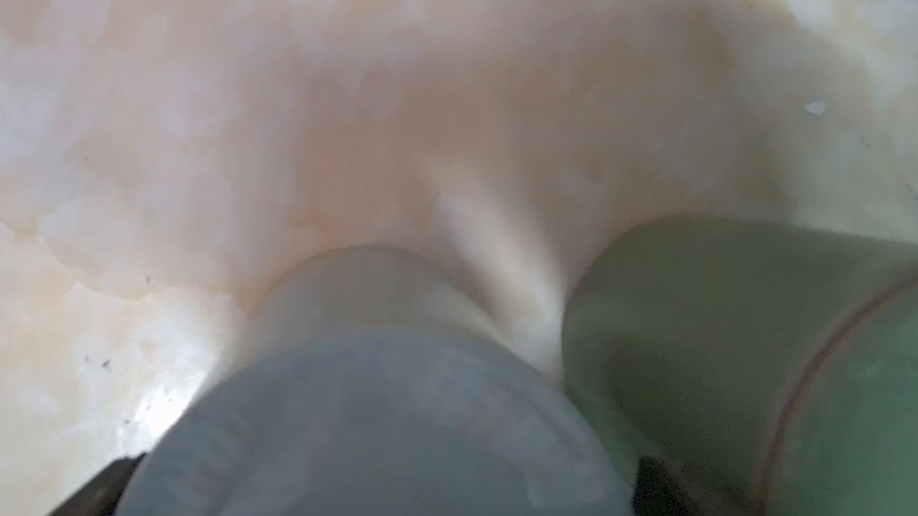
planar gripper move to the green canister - 7.3 cm to the right / 3.0 cm up.
